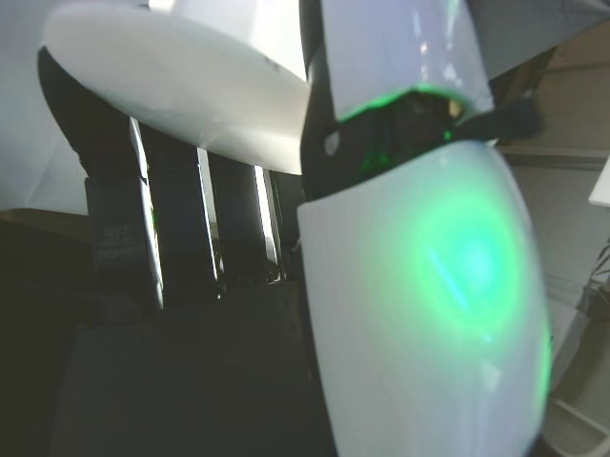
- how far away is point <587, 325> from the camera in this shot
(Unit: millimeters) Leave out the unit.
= 1154
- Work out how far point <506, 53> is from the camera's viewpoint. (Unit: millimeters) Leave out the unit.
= 526
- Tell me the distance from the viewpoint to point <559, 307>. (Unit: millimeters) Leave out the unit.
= 1210
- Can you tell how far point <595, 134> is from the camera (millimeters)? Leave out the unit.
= 1282
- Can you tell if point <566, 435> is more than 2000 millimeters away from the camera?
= No.
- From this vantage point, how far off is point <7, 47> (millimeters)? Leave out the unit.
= 211
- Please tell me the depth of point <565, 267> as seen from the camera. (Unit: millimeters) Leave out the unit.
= 1250
